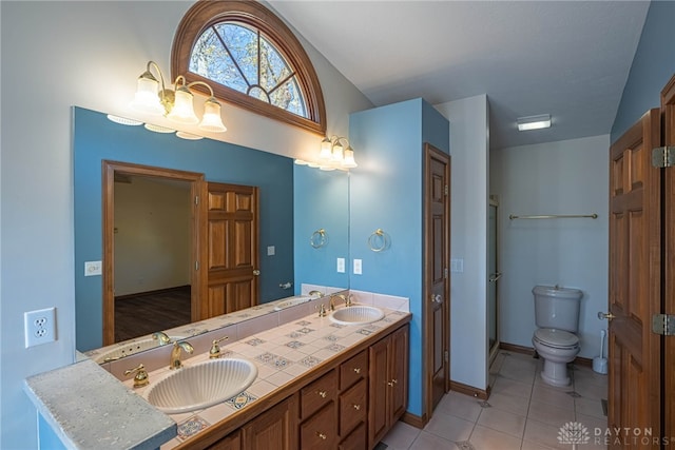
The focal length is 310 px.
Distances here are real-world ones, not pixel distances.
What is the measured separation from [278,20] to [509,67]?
165 centimetres

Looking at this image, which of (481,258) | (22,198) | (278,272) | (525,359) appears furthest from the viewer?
(525,359)

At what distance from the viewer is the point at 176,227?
62.4 inches

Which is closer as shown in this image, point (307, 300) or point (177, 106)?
point (177, 106)

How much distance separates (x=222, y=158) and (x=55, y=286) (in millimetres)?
915

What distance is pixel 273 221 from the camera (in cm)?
207

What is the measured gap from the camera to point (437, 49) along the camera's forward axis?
214 centimetres

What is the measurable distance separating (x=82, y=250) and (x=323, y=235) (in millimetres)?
1546

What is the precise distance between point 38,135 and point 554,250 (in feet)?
14.1

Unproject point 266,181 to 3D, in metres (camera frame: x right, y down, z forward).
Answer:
(-0.46, -0.28, 2.03)

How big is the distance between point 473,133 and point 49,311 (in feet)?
9.69

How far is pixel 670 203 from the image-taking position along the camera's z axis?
131cm

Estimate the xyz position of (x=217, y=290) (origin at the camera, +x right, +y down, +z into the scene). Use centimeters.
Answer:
(-66, 36, 173)

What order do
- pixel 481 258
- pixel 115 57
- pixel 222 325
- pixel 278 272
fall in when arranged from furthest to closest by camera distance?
pixel 481 258
pixel 278 272
pixel 222 325
pixel 115 57

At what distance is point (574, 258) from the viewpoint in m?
3.42

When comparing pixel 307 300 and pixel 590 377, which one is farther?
pixel 590 377

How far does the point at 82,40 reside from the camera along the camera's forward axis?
122cm

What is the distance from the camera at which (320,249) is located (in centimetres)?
247

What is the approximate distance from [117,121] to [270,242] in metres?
1.04

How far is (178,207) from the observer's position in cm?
156

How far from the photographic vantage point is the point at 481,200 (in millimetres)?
2680

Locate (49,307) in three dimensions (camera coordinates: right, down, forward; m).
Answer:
(-1.07, 0.31, 1.17)

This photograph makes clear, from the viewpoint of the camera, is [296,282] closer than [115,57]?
No
